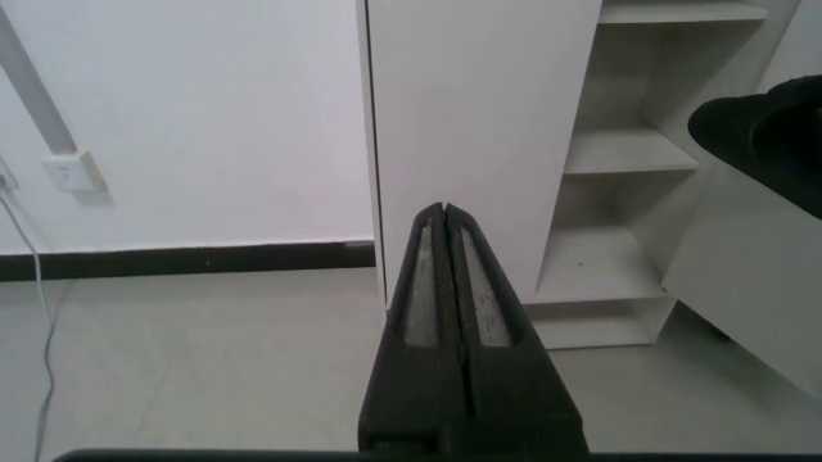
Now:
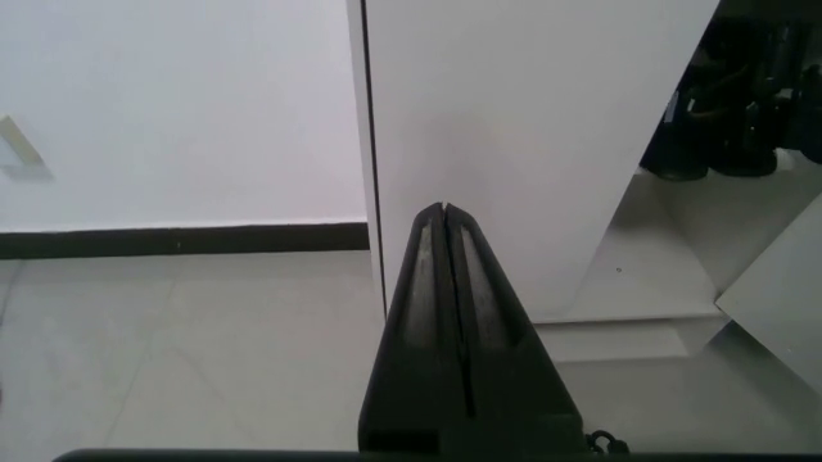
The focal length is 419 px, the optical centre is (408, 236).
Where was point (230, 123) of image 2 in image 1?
[262, 157]
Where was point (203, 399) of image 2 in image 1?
[228, 386]
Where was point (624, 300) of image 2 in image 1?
[581, 288]
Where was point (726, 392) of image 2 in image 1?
[678, 372]
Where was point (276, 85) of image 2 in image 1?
[301, 126]
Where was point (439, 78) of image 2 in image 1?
[422, 99]
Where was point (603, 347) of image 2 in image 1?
[571, 337]
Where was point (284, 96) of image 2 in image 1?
[306, 135]
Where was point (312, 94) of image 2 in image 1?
[328, 133]
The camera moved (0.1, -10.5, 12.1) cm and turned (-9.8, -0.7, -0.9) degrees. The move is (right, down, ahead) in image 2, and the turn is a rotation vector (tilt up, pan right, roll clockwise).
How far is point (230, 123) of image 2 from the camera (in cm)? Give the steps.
Same point in image 1: (262, 157)
Lens distortion: small
With the camera's turn undone = (262, 157) rotated by (9.8, 0.7, 0.9) degrees = (263, 78)
Parallax in y = 78 - 123 = -45 px
Pixels from centre = 78 - 236 = -158 px
Depth = (focal length * move down - pixels from centre * move ahead) / parallax = (419 * (-10.5) - (-158) * 12.1) / (-45) = (-4399.5 - (-1911.8)) / (-45) = -2487.7 / (-45) = 55.3 cm
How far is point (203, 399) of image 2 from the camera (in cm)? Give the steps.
Same point in image 1: (228, 386)
Lens distortion: small
With the camera's turn undone = (228, 386) rotated by (9.8, 0.7, 0.9) degrees = (240, 306)
Parallax in y = 306 - 399 = -93 px
Pixels from centre = 306 - 236 = 70 px
Depth = (focal length * move down - pixels from centre * move ahead) / parallax = (419 * (-10.5) - 70 * 12.1) / (-93) = (-4399.5 - 847) / (-93) = -5246.5 / (-93) = 56.4 cm
